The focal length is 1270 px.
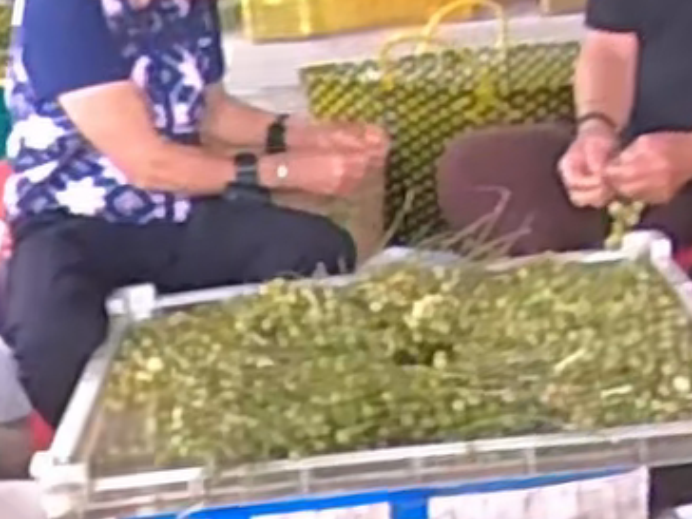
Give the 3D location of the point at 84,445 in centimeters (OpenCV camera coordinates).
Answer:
(-32.8, 23.4, 159.9)

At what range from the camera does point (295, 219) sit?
209.9cm

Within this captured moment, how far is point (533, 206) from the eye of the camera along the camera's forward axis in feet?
6.262

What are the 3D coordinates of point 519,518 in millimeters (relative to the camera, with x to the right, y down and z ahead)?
(210, 312, 1526)

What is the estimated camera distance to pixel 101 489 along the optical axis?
1.418 metres

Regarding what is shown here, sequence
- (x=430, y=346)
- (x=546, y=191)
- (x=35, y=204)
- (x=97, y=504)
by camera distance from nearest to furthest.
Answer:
1. (x=97, y=504)
2. (x=430, y=346)
3. (x=546, y=191)
4. (x=35, y=204)

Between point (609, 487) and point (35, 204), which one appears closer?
point (609, 487)

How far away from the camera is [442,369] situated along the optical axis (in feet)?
5.025

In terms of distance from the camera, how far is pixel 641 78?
2173mm

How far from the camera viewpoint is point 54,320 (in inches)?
71.04

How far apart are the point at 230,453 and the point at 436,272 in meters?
0.545

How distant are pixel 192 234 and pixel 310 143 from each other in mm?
326

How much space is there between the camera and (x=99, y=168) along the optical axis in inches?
83.48

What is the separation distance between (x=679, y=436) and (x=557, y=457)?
13.9cm

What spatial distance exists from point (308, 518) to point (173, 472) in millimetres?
199

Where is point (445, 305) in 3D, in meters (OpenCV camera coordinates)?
(0.140, 0.064, 1.786)

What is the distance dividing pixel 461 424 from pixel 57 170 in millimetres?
936

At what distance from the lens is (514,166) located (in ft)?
6.493

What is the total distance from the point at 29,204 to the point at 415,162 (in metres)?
1.088

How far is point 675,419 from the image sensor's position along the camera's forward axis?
1471 millimetres

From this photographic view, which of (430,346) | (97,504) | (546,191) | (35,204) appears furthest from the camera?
(35,204)

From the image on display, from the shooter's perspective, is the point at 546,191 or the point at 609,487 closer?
the point at 609,487

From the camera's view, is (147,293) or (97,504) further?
(147,293)
